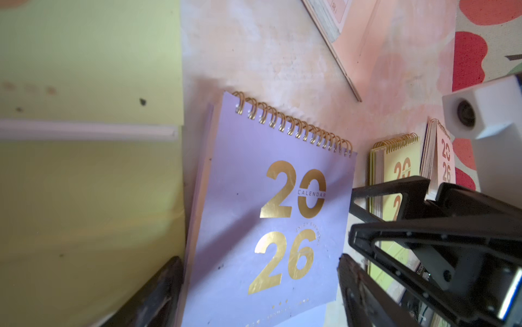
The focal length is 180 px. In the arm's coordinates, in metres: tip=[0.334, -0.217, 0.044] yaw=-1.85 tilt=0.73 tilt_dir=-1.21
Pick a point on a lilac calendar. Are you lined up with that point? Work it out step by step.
Lilac calendar: pixel (269, 212)
Spot straight below the gripper: (242, 250)
Offset right in the picture ≈ 0.018 m
Offset up in the picture ≈ 0.018 m
Picture right, in the arm's axes = (cos(yaw), sin(yaw)) = (cos(-1.85), sin(-1.85)) = (-0.276, -0.961)
Picture up, in the arm's axes = (-sin(yaw), cos(yaw)) = (0.961, -0.276)
Move = offset right * picture right + offset up * picture up = 0.018 * (-0.276, -0.961) + 0.018 * (0.961, -0.276) = (0.012, -0.022) m
New position = tip + move = (0.334, -0.217) + (0.012, -0.022) = (0.346, -0.239) m
Length of the move = sqrt(0.012^2 + (-0.022)^2) = 0.025 m
Lined up (within 0.02 m)? 0.025 >= 0.02, so no
